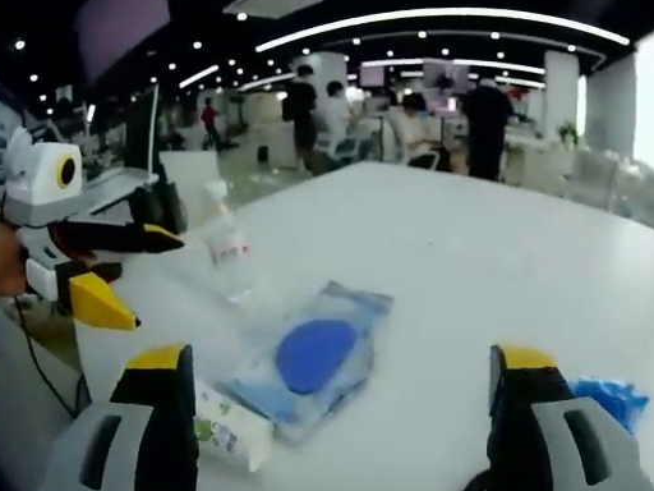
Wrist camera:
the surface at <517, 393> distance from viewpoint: 2.4 in.
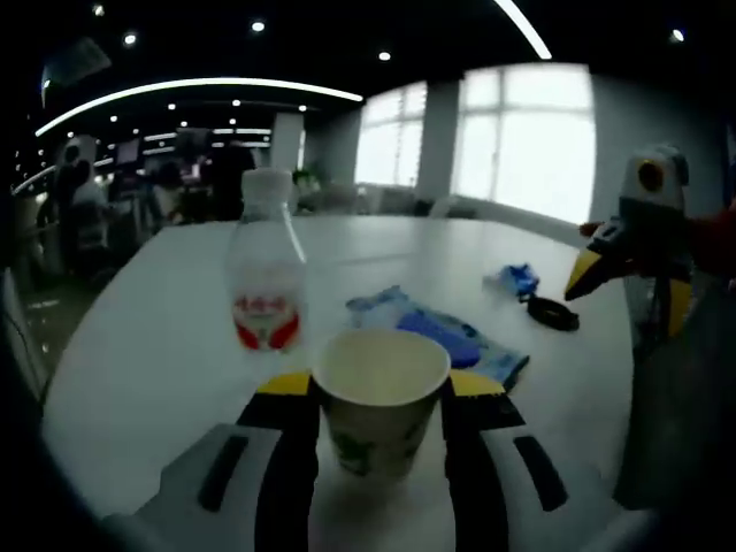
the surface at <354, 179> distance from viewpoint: 185.4 in.
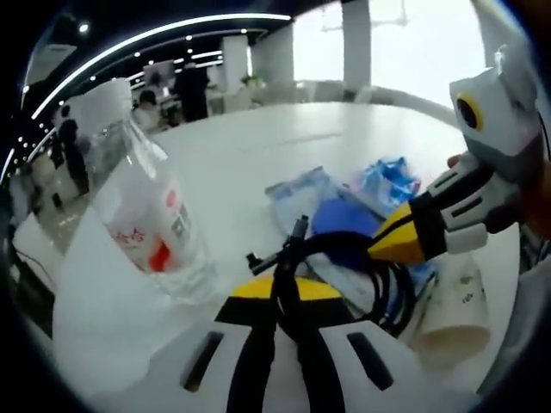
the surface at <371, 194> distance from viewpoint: 8.2 in.
